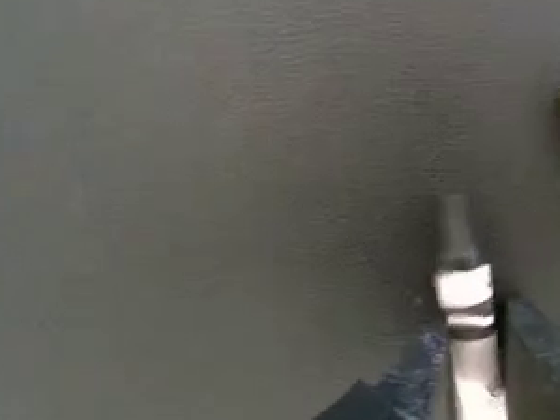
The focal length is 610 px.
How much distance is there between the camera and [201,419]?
0.12 m

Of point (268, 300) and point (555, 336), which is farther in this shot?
point (268, 300)

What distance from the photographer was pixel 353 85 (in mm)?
98

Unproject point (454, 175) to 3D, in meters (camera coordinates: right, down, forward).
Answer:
(0.029, -0.006, 0.098)

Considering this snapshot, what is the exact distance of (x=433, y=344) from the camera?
0.08 metres

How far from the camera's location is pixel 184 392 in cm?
11.5

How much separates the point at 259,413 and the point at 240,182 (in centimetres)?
4.3

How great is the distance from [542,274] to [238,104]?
5.9 centimetres

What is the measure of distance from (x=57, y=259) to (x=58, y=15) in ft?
0.13

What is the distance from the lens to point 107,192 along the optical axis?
0.354ft

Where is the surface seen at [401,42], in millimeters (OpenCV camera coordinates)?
(19, -27, 95)

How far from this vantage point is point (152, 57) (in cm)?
10.2

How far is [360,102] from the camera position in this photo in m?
0.10

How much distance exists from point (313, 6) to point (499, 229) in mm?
47

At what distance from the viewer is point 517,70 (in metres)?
0.09

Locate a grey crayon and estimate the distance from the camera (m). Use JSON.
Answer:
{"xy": [463, 299], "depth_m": 0.098}
